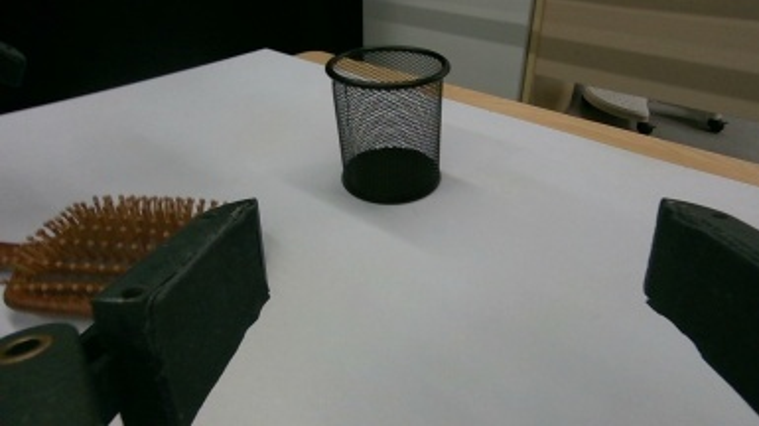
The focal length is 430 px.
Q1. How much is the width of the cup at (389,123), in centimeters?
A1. 7.5 cm

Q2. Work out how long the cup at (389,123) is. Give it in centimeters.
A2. 12.5 cm

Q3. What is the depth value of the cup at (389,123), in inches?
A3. 11.6 in

